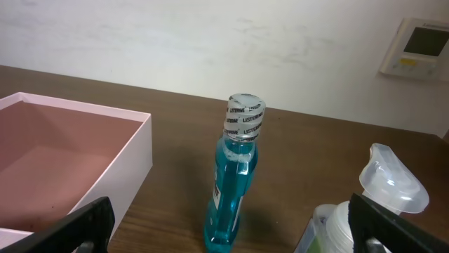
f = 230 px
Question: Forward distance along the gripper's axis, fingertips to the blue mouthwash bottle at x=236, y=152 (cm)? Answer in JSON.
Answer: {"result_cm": 8.8}

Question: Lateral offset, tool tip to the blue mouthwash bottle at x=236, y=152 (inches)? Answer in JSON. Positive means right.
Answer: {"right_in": 0.4}

